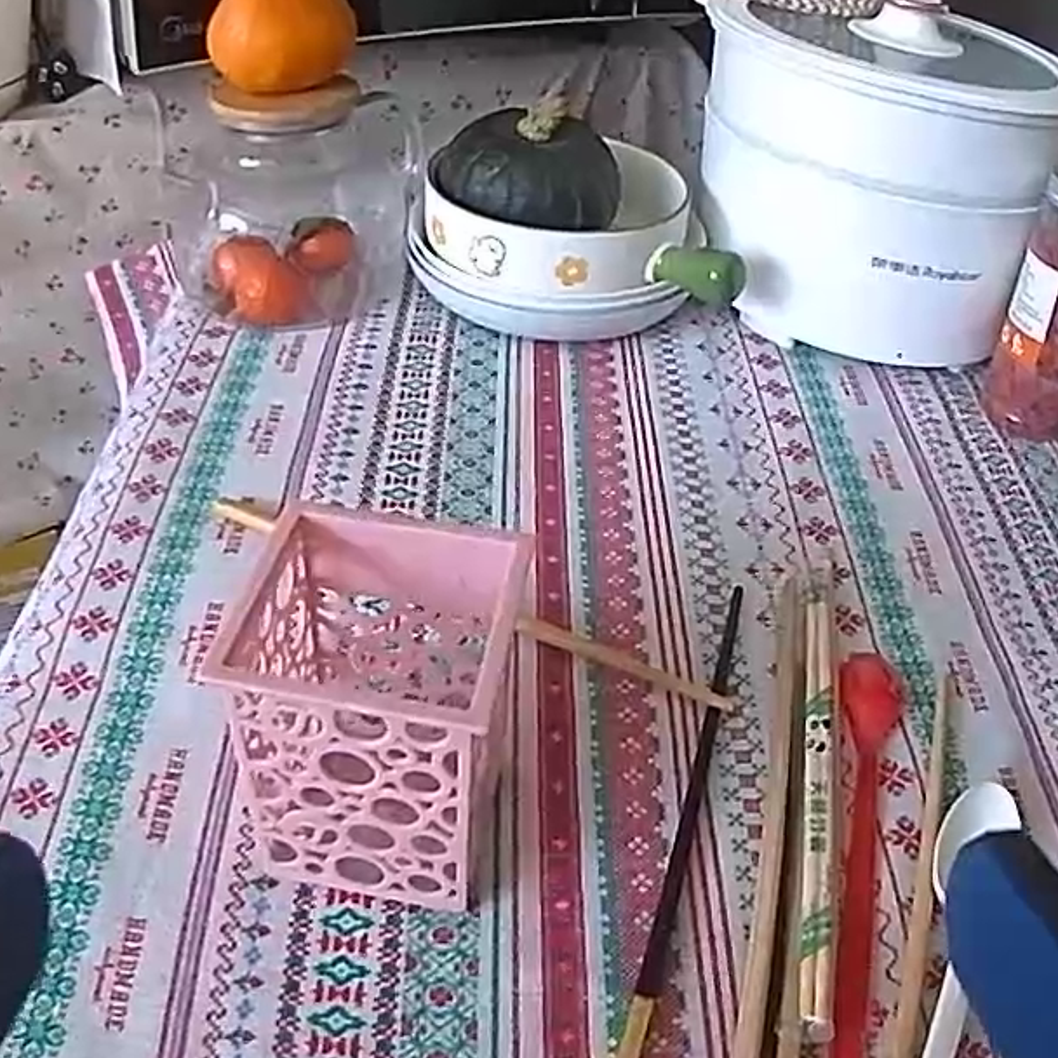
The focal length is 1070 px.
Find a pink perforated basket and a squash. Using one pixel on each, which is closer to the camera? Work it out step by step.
Pink perforated basket: pixel (376, 707), depth: about 26.3 cm
Squash: pixel (522, 169), depth: about 54.6 cm
Comparison: 26.3 < 54.6
Closer: pink perforated basket
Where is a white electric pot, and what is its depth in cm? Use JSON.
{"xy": [890, 207], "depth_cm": 51.1}
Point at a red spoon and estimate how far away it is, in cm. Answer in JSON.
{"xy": [858, 837], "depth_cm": 35.2}
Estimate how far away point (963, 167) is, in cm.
48.6
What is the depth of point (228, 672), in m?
0.269
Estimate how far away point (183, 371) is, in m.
0.553
